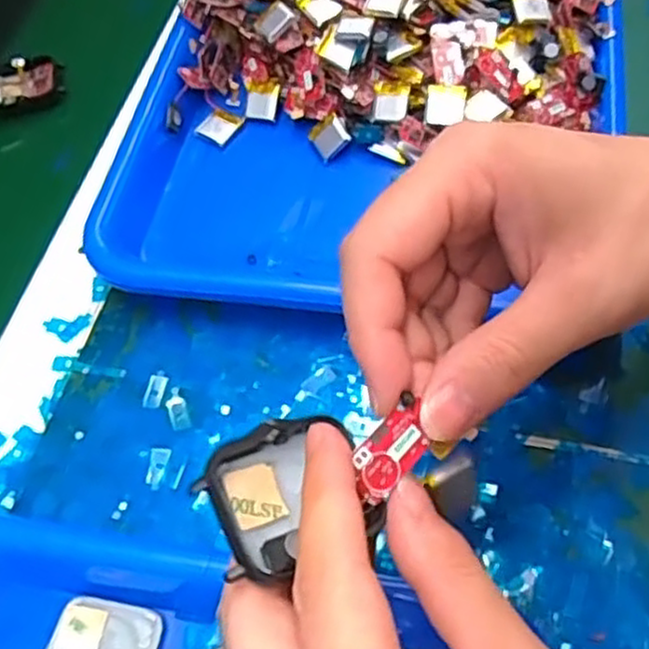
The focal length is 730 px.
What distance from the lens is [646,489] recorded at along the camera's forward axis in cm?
29.4

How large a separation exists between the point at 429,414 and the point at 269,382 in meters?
0.15

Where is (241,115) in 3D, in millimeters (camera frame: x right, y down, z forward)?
(-45, -117, 402)

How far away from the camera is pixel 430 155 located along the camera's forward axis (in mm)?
198

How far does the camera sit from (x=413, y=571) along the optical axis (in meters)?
0.19

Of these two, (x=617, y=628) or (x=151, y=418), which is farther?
(x=151, y=418)

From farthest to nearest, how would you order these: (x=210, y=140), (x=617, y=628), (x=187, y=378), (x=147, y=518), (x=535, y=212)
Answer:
(x=210, y=140), (x=187, y=378), (x=147, y=518), (x=617, y=628), (x=535, y=212)

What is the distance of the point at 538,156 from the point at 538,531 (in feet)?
0.54

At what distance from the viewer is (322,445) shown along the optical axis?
0.20 meters

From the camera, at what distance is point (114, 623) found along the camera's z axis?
294mm

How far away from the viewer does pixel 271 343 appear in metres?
0.35

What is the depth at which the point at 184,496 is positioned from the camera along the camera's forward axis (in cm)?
31.6

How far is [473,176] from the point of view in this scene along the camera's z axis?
19.1cm

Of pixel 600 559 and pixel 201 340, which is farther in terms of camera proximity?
pixel 201 340

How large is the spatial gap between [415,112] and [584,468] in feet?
0.65

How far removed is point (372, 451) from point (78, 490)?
171 mm

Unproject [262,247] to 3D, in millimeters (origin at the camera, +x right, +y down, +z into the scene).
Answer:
(-29, -39, 362)

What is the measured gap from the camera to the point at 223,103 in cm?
41.0

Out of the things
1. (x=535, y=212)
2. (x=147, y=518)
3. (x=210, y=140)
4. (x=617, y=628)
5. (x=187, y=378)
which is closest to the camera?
(x=535, y=212)

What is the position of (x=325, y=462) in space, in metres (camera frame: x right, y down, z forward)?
(0.001, 0.035, 0.191)

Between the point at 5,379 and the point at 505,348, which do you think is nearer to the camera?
the point at 505,348

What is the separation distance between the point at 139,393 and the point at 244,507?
0.524 ft

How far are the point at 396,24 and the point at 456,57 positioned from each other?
0.04m
